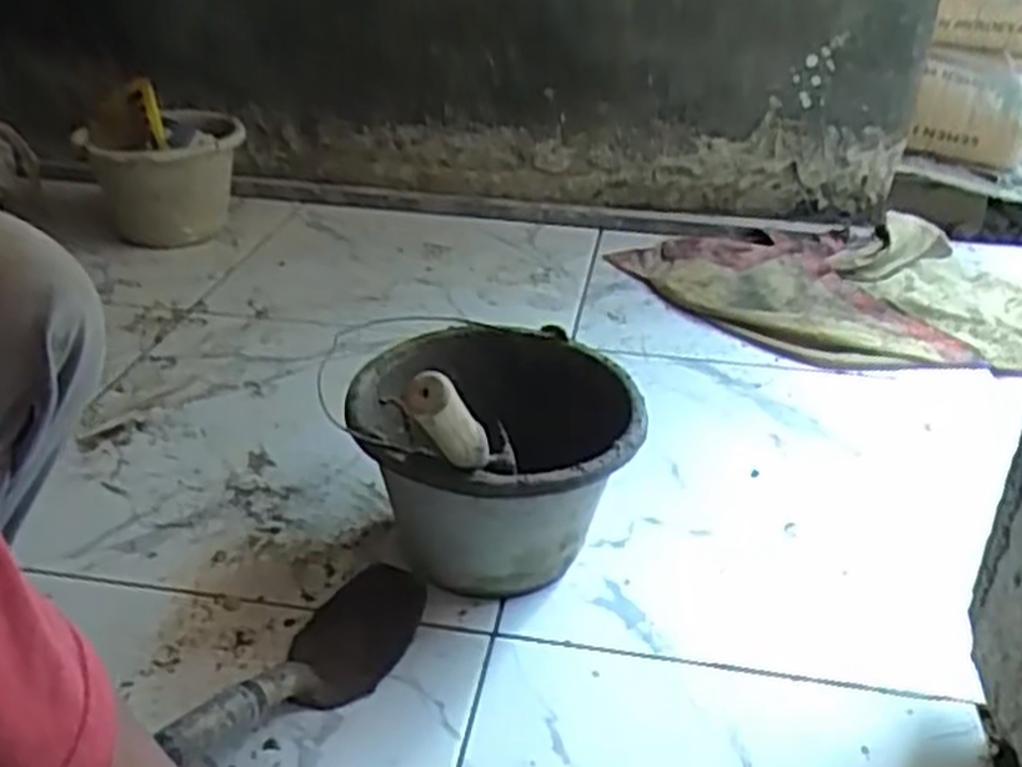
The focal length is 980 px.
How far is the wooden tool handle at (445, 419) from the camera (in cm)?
65.5
